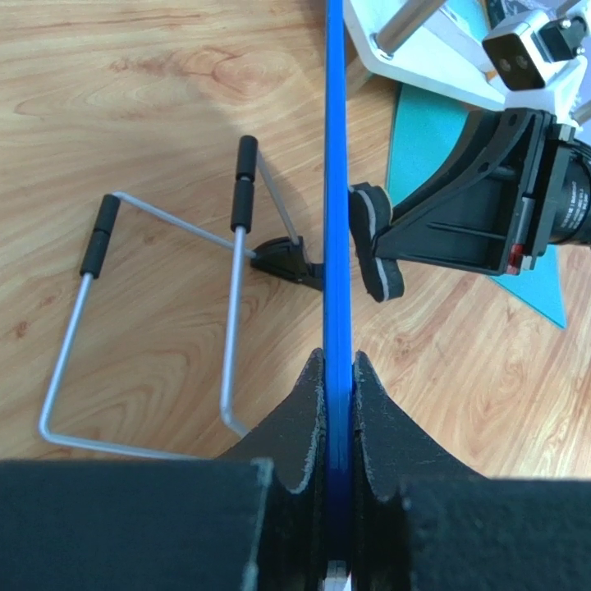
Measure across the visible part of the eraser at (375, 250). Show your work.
True span ≈ 7.1 cm
Endpoints: (364, 183), (384, 301)
Apparent span = √((384 − 364)² + (301 − 183)²) = 120 px
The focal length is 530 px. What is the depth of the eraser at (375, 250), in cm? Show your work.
Depth = focal length × true span ÷ apparent span = 530 × 7.1 ÷ 120 = 31.4 cm
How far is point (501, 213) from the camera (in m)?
0.324
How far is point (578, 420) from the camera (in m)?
0.601
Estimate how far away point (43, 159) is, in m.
0.315
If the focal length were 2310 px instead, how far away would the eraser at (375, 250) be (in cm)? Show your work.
Depth = focal length × true span ÷ apparent span = 2310 × 7.1 ÷ 120 = 136.7 cm
